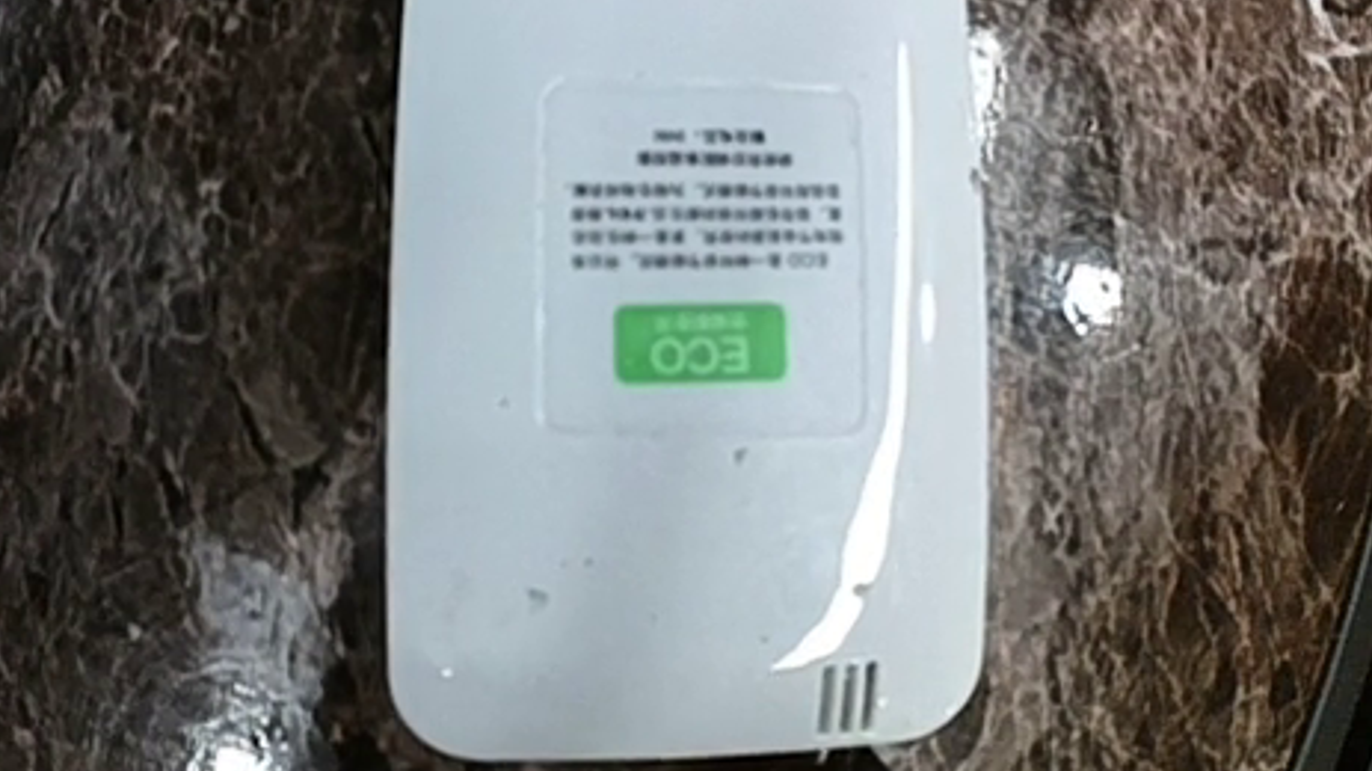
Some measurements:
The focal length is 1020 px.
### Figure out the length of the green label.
0.6 inches

